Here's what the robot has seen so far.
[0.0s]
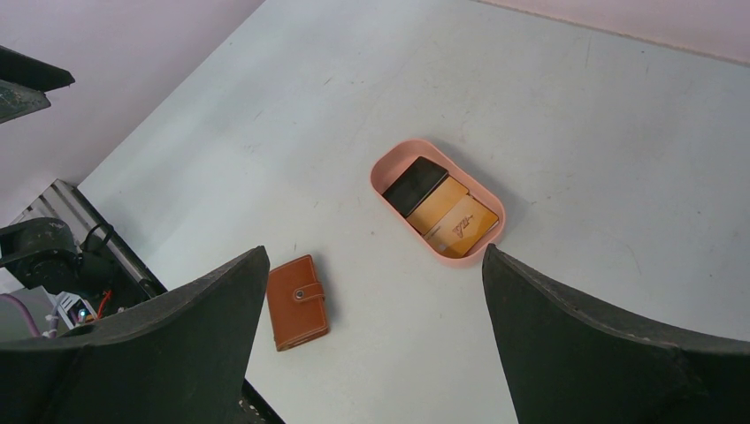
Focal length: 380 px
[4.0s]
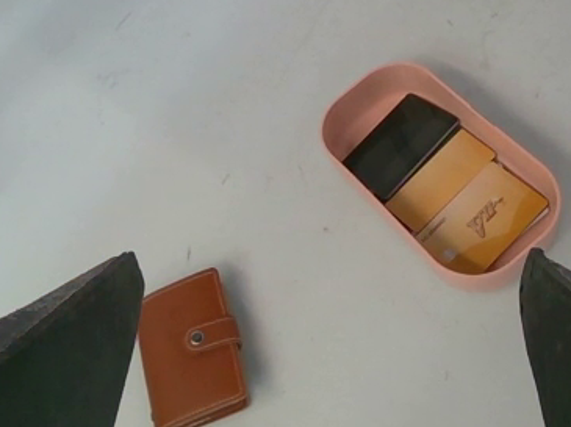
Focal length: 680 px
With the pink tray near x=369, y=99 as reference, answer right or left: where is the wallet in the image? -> left
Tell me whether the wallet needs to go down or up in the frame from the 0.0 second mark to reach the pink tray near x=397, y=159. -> up
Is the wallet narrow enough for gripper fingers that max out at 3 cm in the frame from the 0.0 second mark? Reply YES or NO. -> NO
